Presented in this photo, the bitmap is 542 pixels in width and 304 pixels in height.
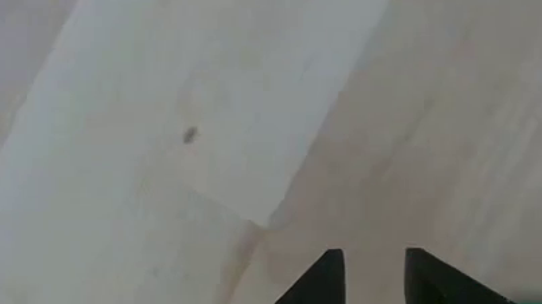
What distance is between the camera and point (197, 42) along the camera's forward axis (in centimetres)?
15.2

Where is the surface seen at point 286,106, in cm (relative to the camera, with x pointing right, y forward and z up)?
(0.6, 14.6, 1.5)

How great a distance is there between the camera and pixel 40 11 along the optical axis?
16.1 cm

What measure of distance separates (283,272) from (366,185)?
40 mm

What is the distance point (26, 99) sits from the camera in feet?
0.522

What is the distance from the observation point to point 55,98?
157 mm

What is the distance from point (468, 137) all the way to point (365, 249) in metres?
0.050

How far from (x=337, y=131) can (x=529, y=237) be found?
7.2 centimetres

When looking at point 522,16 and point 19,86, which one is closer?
point 522,16

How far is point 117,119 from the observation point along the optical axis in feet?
0.505

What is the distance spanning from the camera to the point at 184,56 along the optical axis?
0.152 metres

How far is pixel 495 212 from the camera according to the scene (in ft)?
0.436

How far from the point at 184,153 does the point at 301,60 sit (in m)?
0.049

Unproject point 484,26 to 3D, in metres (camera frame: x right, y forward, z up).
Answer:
(0.071, 0.138, 0.042)

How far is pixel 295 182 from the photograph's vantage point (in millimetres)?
143

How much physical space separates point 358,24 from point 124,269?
113 mm

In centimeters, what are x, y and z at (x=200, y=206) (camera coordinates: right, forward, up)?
(-2.3, 14.7, -1.8)

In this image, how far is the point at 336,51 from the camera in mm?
145
